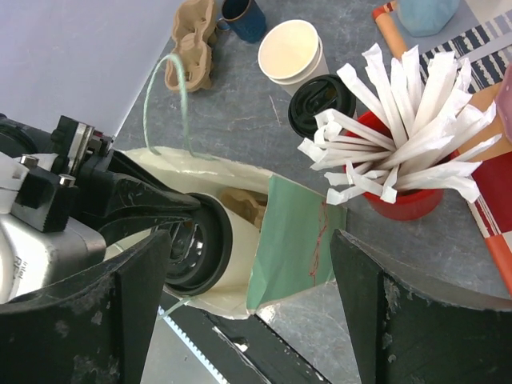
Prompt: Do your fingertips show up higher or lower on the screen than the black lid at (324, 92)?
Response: lower

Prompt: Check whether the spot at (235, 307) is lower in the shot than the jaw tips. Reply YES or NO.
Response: YES

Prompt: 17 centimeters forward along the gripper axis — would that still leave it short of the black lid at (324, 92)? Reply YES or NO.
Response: YES

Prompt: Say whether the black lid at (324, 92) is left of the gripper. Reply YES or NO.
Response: NO

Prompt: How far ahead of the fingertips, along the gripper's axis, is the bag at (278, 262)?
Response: 4.7 centimeters

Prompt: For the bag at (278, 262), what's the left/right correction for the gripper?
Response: 2.2 centimeters right

